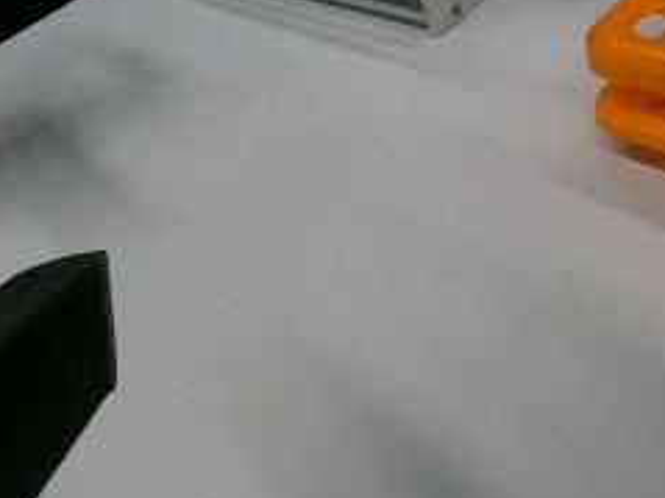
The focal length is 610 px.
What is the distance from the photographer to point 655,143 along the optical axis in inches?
7.76

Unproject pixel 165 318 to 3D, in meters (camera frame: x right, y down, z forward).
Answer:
(-0.067, 0.028, 0.242)

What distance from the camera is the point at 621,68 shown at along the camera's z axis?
0.187 metres

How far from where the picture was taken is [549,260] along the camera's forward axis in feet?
0.663

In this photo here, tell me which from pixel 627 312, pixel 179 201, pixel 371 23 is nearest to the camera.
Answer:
pixel 627 312

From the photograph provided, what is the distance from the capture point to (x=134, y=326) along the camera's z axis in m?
0.244

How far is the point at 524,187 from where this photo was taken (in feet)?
0.740

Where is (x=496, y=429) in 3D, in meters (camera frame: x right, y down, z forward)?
(0.046, 0.051, 0.172)

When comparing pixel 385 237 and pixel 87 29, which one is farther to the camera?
pixel 87 29

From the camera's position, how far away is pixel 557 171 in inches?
8.89

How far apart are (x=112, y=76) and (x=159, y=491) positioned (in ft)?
0.981

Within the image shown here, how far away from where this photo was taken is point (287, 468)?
0.606 ft

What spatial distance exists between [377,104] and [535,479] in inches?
7.35

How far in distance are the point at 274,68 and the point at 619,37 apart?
0.662 ft

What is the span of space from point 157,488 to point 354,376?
2.83 inches

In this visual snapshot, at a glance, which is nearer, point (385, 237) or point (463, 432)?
point (463, 432)

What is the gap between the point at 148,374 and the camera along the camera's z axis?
226 millimetres

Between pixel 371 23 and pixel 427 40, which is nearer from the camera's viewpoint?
pixel 427 40

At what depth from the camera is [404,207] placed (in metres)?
0.239

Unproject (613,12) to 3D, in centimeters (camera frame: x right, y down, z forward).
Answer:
(9.4, -7.9, 19.7)

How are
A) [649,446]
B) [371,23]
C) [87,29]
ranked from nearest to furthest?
[649,446]
[371,23]
[87,29]

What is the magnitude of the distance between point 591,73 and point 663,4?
0.063 m

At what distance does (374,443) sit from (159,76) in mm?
288
